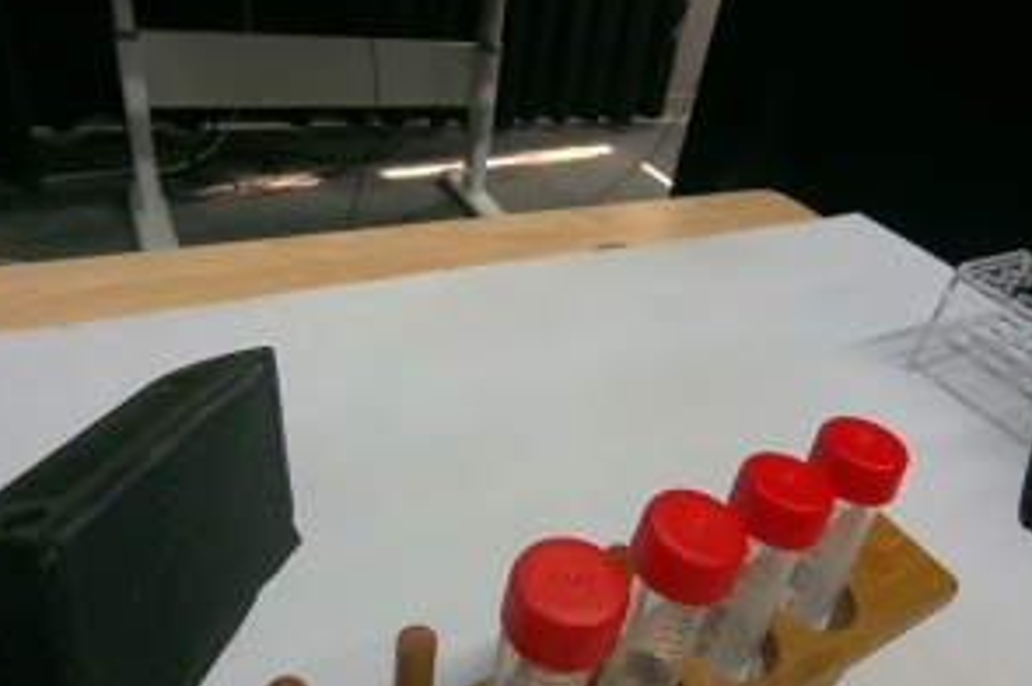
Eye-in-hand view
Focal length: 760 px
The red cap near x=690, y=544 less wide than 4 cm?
Yes.

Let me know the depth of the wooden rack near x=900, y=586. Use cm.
20.5 cm.

